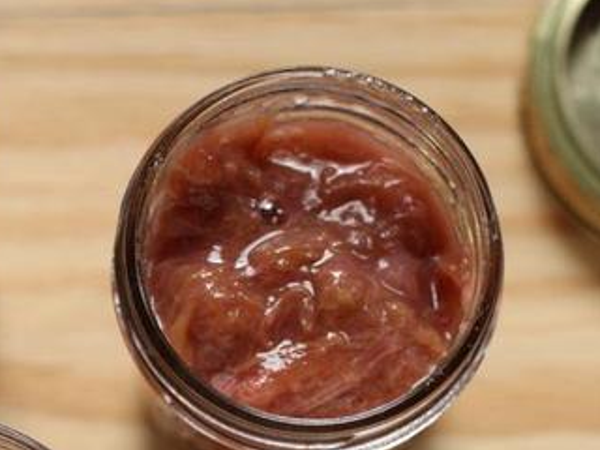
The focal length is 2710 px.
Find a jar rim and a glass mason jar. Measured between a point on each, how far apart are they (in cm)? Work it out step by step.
Jar rim: at (179, 366), depth ≈ 50.5 cm
Glass mason jar: at (321, 435), depth ≈ 50.3 cm
Difference in the image plane ≈ 2.9 cm
Depth difference = 50.5 - 50.3 = 0.2 cm
Straight-line distance = sqrt(difference in the image plane^2 + depth difference^2) = sqrt(2.9^2 + 0.2^2) = 2.9 cm
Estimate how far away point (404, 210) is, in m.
0.52
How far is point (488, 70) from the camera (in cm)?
56.9
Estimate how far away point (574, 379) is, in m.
0.56
